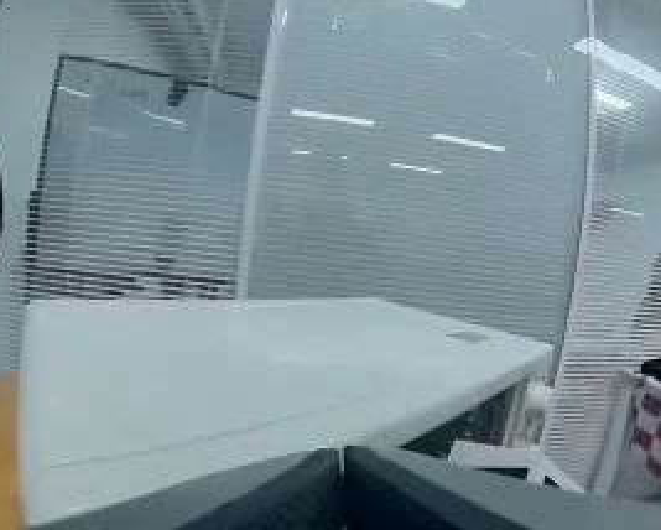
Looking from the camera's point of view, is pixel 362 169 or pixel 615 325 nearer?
pixel 362 169

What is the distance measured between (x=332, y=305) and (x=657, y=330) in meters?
1.508

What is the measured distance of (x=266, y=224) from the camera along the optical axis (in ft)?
3.360

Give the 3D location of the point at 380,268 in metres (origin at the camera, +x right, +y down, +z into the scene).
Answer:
(0.142, 0.011, 1.065)

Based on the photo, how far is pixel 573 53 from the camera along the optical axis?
1063 millimetres

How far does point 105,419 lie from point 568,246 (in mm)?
1328

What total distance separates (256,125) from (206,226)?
0.323 m

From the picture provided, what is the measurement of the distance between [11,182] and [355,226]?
1.155 metres

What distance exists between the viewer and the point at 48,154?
3.320ft

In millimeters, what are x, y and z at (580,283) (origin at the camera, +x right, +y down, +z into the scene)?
(850, 67, 1134)

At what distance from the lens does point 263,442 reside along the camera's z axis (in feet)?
0.447

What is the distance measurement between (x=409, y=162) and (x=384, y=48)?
0.356 meters

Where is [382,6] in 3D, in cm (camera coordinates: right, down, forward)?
(16.0, -79.3, 99.7)

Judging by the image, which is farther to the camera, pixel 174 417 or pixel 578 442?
pixel 578 442

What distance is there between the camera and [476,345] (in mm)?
324

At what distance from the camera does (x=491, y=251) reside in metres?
1.092

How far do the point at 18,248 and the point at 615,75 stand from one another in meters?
2.192

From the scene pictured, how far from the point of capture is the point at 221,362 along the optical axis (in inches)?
8.33

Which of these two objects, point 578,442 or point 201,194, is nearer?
point 201,194

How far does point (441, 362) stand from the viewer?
10.43 inches

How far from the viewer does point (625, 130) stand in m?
1.106

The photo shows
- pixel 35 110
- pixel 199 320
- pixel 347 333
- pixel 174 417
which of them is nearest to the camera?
pixel 174 417

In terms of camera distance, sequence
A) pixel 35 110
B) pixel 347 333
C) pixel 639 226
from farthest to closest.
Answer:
pixel 639 226, pixel 35 110, pixel 347 333
